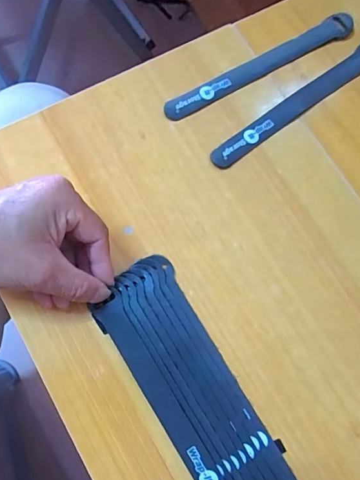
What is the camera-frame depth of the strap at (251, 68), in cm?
36.3
